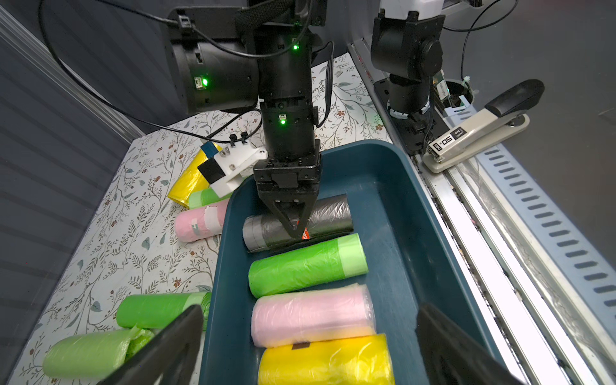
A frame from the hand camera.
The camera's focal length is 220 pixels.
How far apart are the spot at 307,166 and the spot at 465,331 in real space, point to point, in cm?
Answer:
18.7 cm or so.
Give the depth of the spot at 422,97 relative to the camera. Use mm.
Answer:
About 344 mm.
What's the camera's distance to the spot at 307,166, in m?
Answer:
Maybe 0.209 m.
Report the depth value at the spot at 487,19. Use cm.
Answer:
Approximately 45.7 cm.
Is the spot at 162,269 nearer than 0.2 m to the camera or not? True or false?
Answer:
false
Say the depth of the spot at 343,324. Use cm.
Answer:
It's about 20.6 cm away.
